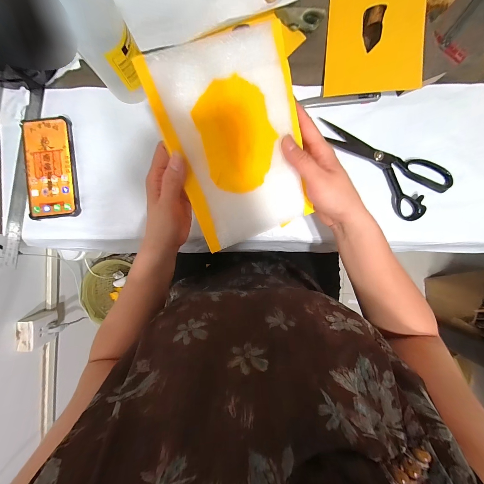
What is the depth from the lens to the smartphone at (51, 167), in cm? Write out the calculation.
Edges: (45, 118), (55, 217)
True size across the view ≈ 16.9 cm
Apparent size = √((55 − 45)² + (217 − 118)²) = 100 px
Focal length ≈ 220 px
Depth = focal length × true size / apparent size = 220 × 16.9 / 100 = 37.2 cm
